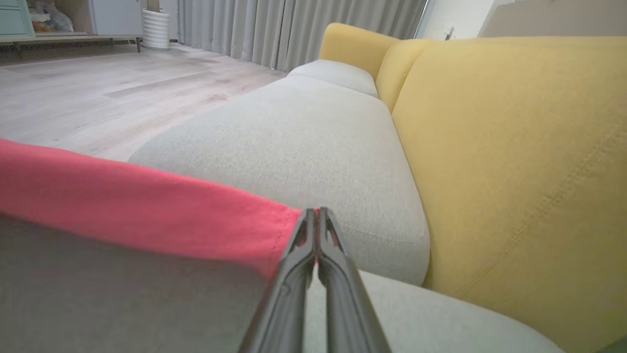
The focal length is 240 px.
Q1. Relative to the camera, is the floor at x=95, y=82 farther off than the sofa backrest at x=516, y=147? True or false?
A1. true

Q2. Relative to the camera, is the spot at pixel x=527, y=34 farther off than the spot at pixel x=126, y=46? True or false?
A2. false

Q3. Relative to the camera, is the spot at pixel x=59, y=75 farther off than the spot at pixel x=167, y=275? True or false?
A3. true

